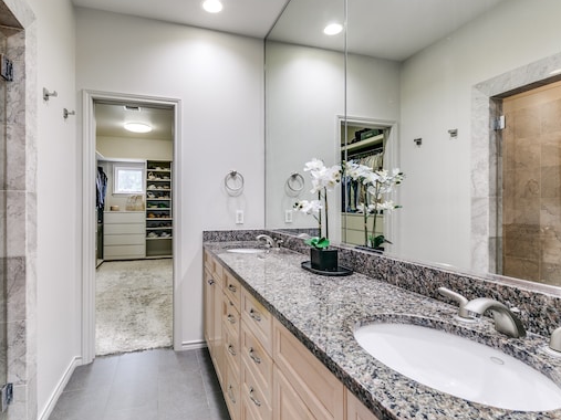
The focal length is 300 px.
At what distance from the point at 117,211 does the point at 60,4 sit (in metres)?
4.66

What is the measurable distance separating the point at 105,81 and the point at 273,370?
7.71 ft

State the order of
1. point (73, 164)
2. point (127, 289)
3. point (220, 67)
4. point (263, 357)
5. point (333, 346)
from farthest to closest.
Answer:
point (127, 289), point (220, 67), point (73, 164), point (263, 357), point (333, 346)

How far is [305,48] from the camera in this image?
2.29m

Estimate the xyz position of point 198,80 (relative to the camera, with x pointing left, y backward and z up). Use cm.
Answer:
(70, -247, 110)

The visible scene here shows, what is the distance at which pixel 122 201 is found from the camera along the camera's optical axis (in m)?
6.13

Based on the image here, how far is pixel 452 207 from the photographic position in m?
1.29

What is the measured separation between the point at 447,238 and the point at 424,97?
65 centimetres

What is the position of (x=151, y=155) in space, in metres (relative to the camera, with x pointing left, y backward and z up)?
(2.81, -6.25, 1.19)

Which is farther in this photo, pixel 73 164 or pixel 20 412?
pixel 73 164

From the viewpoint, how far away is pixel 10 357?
1.35 m

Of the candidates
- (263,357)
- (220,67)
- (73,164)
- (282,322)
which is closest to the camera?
(282,322)

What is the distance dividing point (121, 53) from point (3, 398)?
2.31 meters

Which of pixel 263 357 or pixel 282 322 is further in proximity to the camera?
pixel 263 357

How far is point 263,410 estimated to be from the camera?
1.09 metres

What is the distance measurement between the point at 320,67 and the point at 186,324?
2257mm

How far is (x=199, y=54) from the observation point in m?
2.48

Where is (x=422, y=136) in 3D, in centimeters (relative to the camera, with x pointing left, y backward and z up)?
(-64, -145, 34)

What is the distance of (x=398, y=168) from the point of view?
5.01 ft

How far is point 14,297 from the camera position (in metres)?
1.34

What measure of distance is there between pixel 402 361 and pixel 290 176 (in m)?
1.80

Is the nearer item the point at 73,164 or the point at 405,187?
the point at 405,187

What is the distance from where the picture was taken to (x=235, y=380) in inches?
58.8
